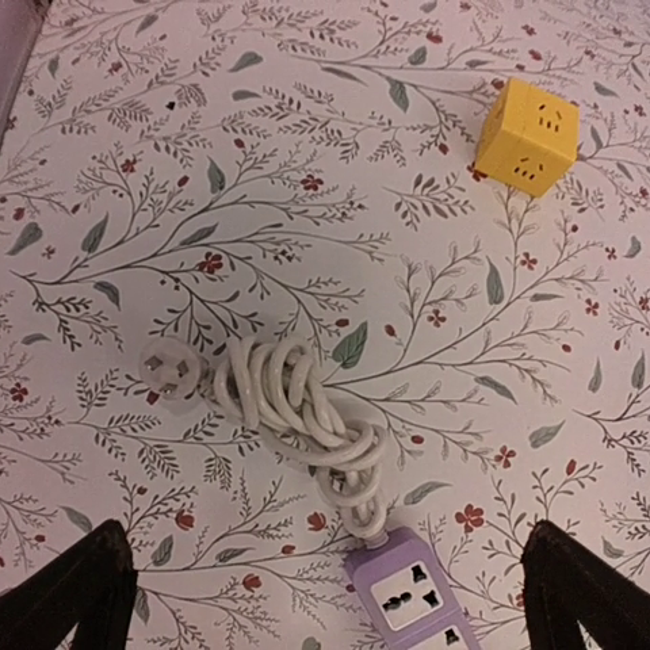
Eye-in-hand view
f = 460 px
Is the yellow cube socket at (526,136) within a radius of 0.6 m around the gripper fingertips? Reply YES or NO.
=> YES
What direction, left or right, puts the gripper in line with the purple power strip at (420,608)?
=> Right
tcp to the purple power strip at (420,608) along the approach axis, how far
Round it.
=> 7 cm
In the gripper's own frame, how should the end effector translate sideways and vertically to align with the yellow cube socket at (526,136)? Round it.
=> 13 cm to the right, 8 cm up
